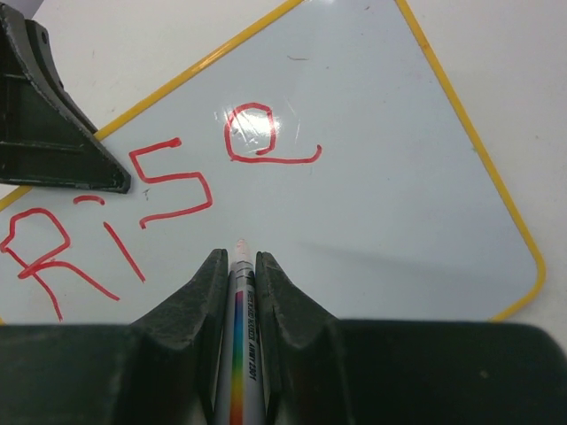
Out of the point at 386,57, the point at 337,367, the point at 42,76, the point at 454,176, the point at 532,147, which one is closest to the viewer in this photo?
the point at 337,367

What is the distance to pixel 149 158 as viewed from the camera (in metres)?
0.249

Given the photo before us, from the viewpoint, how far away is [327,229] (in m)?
0.277

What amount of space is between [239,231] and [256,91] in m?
0.095

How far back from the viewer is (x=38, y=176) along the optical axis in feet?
0.732

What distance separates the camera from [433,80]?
272mm

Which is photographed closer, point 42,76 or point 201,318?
point 201,318

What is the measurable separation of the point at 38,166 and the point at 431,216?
0.268 m

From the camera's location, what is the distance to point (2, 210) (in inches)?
9.30

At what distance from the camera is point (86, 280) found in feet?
0.830

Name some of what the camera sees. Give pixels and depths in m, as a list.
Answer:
- pen (241, 327): 0.100 m

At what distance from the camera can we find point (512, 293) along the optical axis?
0.313m

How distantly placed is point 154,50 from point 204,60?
0.359m

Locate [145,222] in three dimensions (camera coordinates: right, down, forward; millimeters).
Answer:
(-94, 7, 255)

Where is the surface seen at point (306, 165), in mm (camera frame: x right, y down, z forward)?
(15, -33, 269)

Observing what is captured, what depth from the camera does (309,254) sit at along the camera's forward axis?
278mm

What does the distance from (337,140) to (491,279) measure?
16.2 centimetres

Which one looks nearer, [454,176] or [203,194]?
[203,194]
